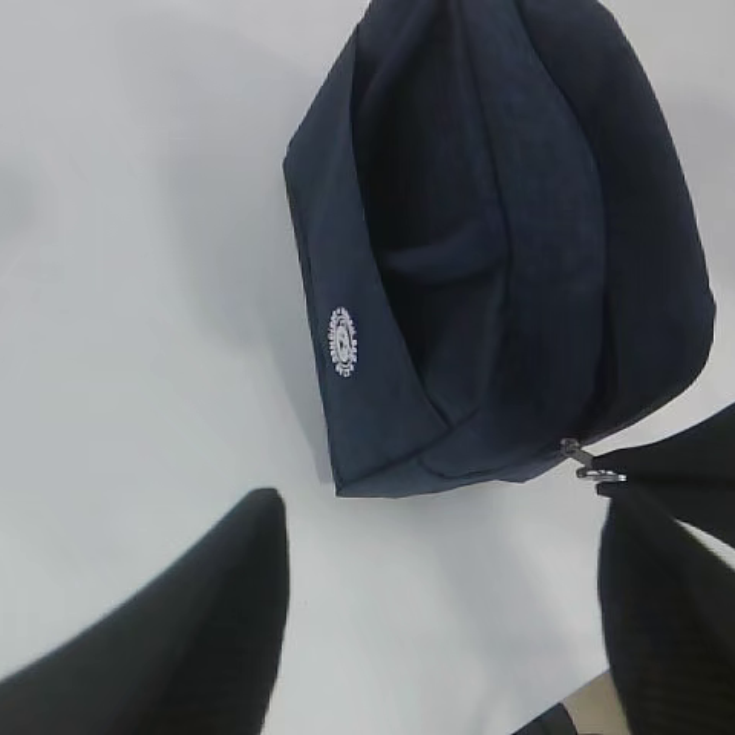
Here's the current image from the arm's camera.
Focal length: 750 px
Between the bag @ (542, 282) and the small round white logo @ (342, 333), my fingertips are closest to the bag.
